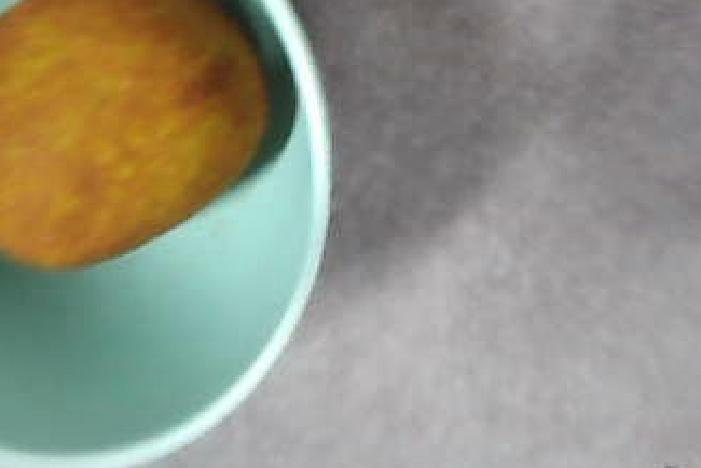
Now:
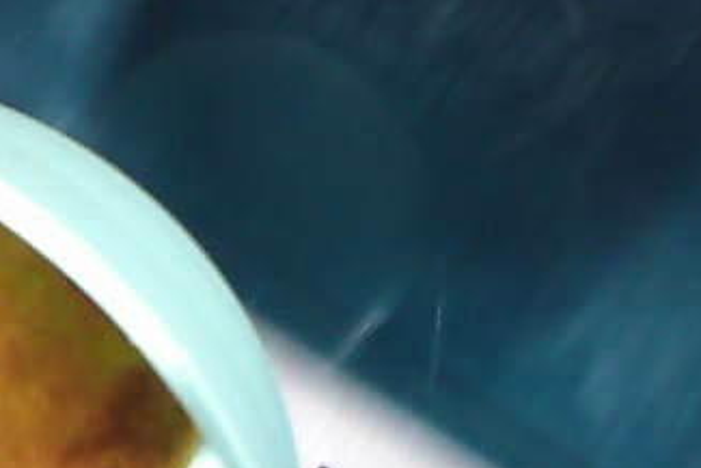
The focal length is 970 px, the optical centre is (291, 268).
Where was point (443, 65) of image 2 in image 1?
out of view
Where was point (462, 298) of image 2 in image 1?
out of view
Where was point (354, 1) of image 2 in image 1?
out of view
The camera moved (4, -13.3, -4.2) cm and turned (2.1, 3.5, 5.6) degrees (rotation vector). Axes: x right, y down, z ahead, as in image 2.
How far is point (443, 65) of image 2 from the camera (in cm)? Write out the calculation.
In image 1: out of view, so can't triangulate
Depth ≈ 20.9 cm
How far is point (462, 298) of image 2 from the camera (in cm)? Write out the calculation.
In image 1: out of view, so can't triangulate
Depth ≈ 21.9 cm
